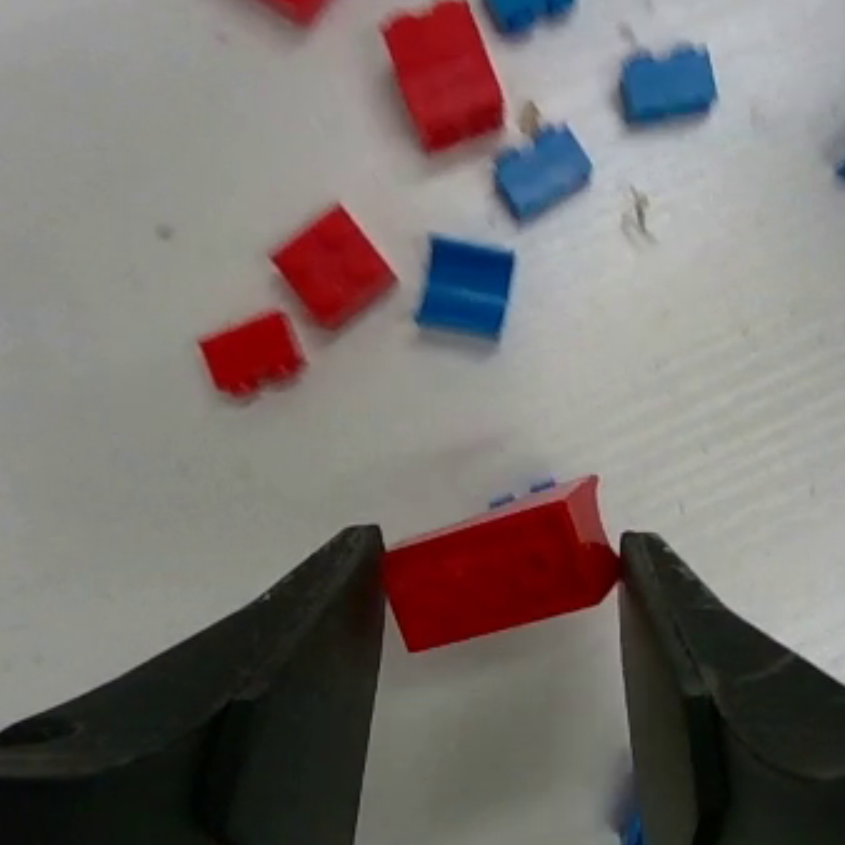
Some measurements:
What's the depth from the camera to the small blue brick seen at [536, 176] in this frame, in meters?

0.175 meters

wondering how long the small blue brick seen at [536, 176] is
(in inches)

0.7 inches

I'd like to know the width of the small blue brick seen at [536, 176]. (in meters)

0.011 meters

